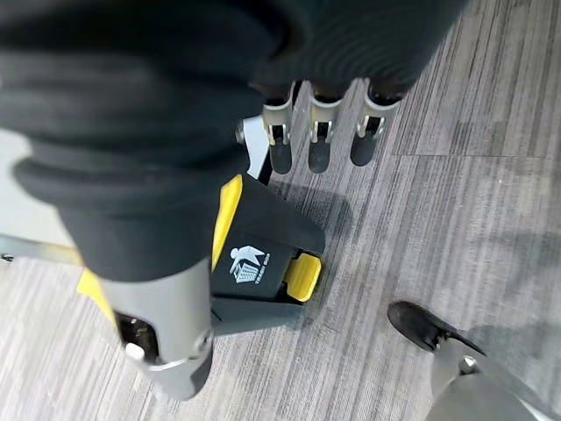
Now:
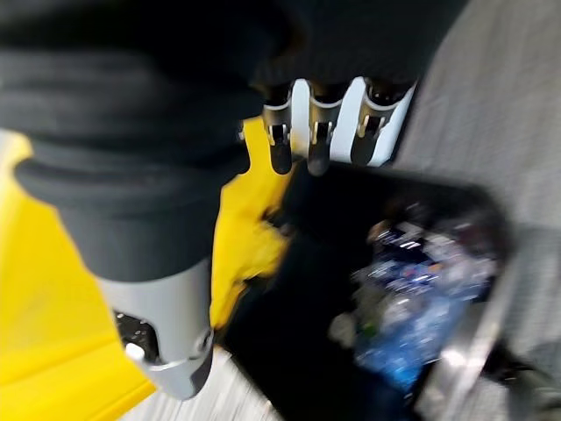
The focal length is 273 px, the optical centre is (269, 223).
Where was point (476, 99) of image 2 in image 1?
hidden
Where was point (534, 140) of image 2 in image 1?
[346, 138]
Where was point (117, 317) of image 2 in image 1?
on the gripper
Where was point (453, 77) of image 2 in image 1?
[305, 96]
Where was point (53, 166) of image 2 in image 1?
on the gripper
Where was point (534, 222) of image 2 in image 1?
[343, 193]
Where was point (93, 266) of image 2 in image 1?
on the gripper
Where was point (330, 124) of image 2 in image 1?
on the gripper
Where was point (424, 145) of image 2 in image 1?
hidden
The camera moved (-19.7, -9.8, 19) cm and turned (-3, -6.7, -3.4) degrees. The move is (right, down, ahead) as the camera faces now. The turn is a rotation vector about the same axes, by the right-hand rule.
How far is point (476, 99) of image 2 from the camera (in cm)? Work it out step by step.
Match in image 1: hidden, so can't triangulate
Estimated depth: about 61.4 cm
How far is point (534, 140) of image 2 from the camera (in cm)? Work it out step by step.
Match in image 1: (346, 138)
Lens distortion: small
With the camera's turn undone = (346, 138) rotated by (3, 6.7, 3.4) degrees = (389, 124)
Disparity in x = 389 - 534 = -145 px
Pixels from centre = 389 - 269 = 120 px
Depth = (focal length * move right - pixels from centre * move ahead) / disparity = (273 * (-19.7) - 120 * 19) / (-145) = (-5378.1 - 2280) / (-145) = -7658.1 / (-145) = 52.8 cm
